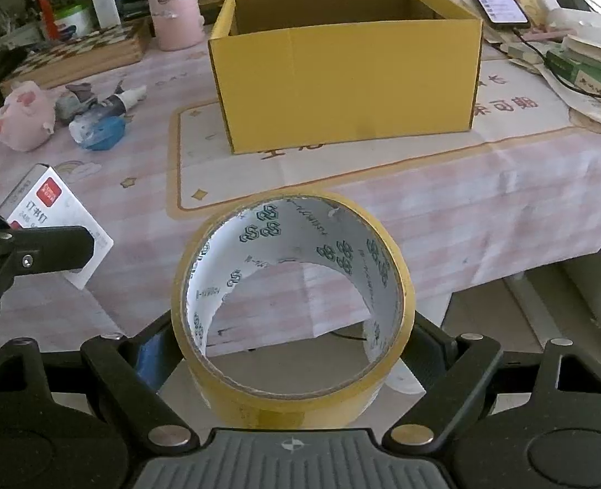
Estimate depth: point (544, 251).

approximately 45 centimeters

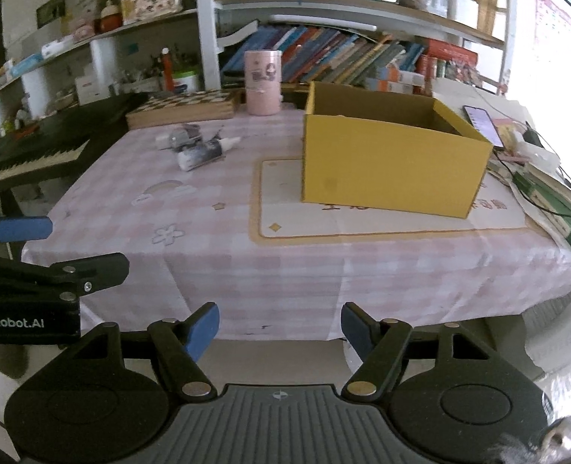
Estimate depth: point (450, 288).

approximately 34 centimeters

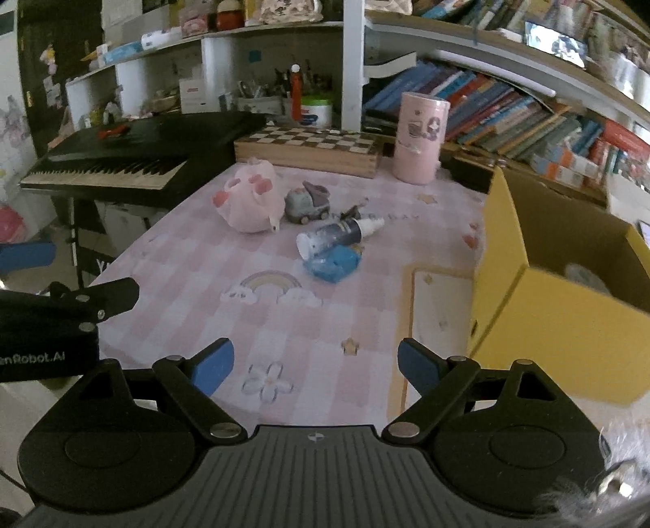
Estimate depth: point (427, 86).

approximately 57 centimeters

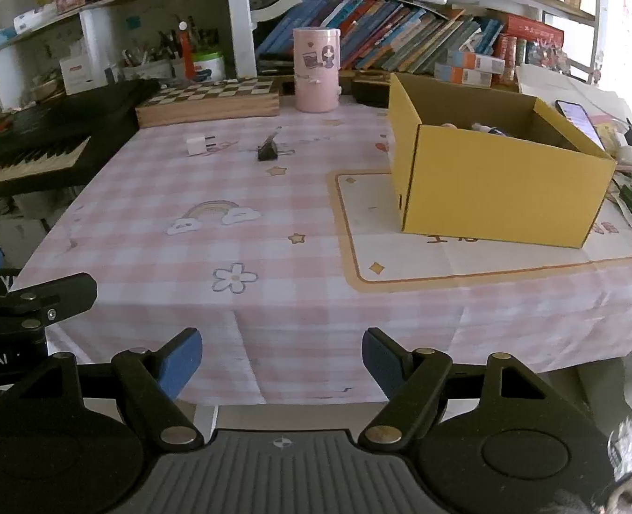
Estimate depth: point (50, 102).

approximately 67 centimeters

